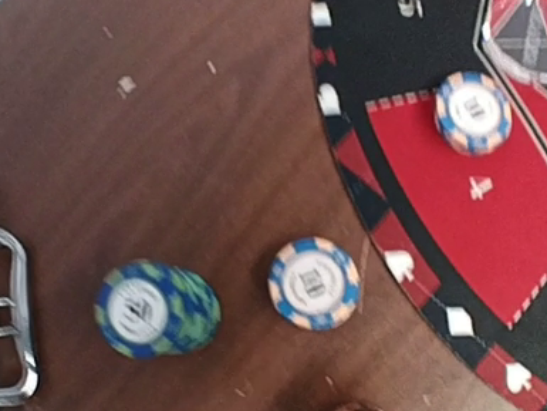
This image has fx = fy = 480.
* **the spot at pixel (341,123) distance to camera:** 25.1 cm
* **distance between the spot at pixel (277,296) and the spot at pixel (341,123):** 9.8 cm
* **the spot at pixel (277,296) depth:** 22.0 cm
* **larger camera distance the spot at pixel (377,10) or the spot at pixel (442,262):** The spot at pixel (377,10)
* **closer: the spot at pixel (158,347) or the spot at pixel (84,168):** The spot at pixel (158,347)
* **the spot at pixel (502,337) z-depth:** 21.2 cm
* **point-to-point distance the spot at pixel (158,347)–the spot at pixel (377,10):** 22.0 cm
